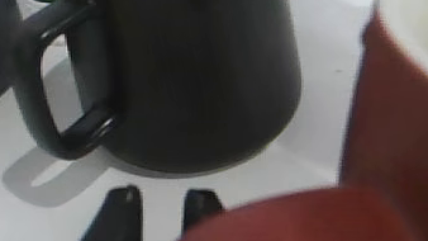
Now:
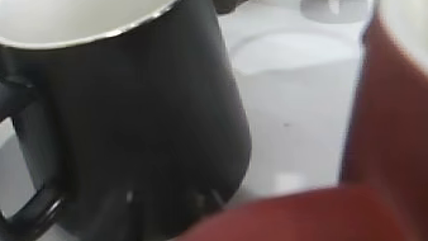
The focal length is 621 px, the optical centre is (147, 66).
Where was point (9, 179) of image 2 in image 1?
[54, 103]
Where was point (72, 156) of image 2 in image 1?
[125, 77]
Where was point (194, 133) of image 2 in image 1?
[248, 65]
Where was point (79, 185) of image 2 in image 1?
[129, 107]
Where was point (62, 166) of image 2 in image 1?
[114, 87]
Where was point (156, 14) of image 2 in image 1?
out of view
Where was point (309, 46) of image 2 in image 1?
out of view
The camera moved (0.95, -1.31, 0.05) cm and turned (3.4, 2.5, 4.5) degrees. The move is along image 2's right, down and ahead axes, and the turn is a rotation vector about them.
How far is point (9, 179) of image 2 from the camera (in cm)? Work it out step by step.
Same point in image 1: (54, 103)
Lens distortion: small
Corrected for the turn = (54, 103) rotated by (-3.4, -2.5, -4.5) degrees = (30, 149)
Parallax in y = 149 - 179 = -30 px
Pixels from centre = 149 - 66 = 83 px
Depth = (focal length * move down - pixels from centre * move ahead) / parallax = (621 * (-1.31) - 83 * 0.05) / (-30) = (-813.51 - 4.15) / (-30) = -817.66 / (-30) = 27.3 cm
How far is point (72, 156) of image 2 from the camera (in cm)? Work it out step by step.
Same point in image 1: (125, 77)
Lens distortion: small
Corrected for the turn = (125, 77) rotated by (-3.4, -2.5, -4.5) degrees = (100, 117)
Parallax in y = 117 - 156 = -39 px
Pixels from centre = 117 - 66 = 51 px
Depth = (focal length * move down - pixels from centre * move ahead) / parallax = (621 * (-1.31) - 51 * 0.05) / (-39) = (-813.51 - 2.55) / (-39) = -816.06 / (-39) = 20.9 cm
